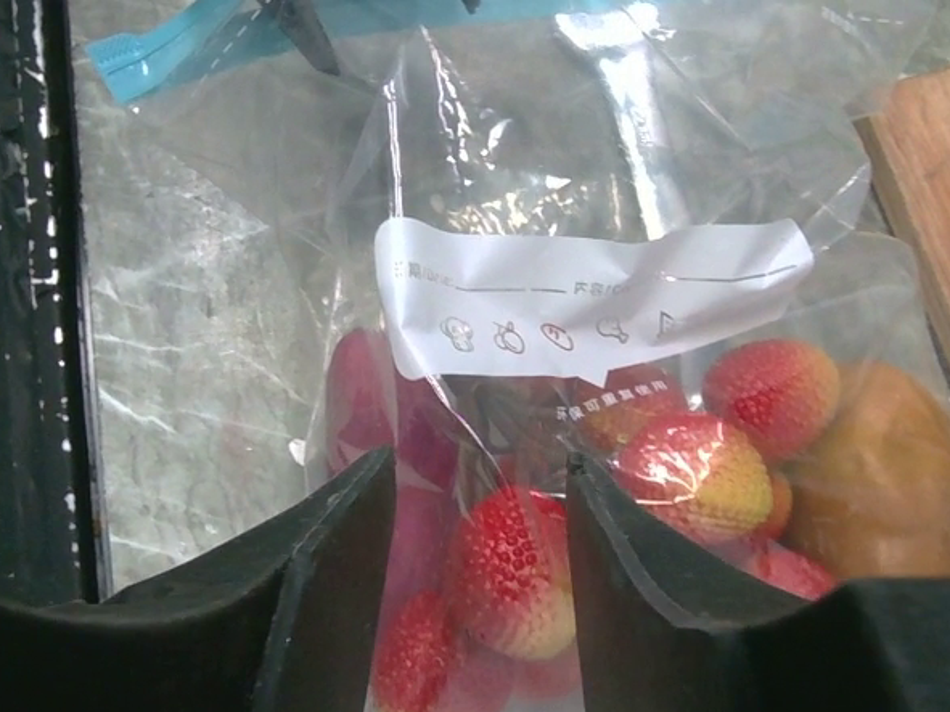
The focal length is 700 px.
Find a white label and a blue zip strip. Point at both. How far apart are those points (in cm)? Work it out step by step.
White label: pixel (558, 306), depth ≈ 17.1 cm
Blue zip strip: pixel (222, 32), depth ≈ 18.6 cm
Gap in the image plane ≈ 11.7 cm
Depth gap = 18.6 - 17.1 = 1.5 cm
Distance = √(gap in the image plane² + depth gap²) = √(11.7² + 1.5²) = 11.8 cm
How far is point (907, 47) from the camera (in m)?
0.286
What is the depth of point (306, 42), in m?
0.198
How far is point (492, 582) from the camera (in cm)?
15.8
